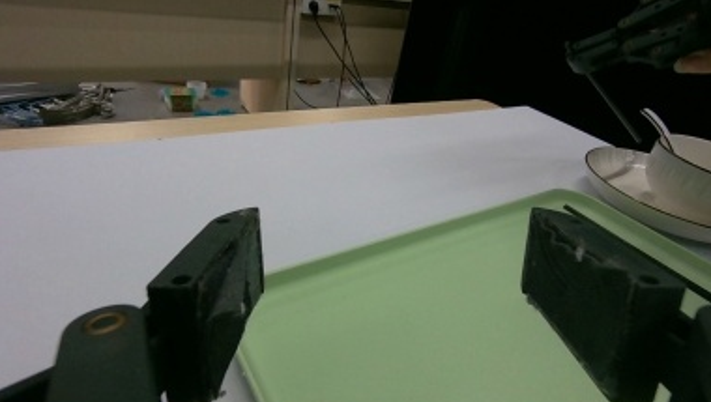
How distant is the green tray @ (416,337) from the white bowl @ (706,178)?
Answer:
13.1 inches
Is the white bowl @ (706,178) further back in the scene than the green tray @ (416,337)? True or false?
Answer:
true
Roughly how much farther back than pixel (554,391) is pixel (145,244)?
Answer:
2.0 inches
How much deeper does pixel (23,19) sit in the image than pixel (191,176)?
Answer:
35.0 inches
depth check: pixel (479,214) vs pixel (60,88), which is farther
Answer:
pixel (60,88)
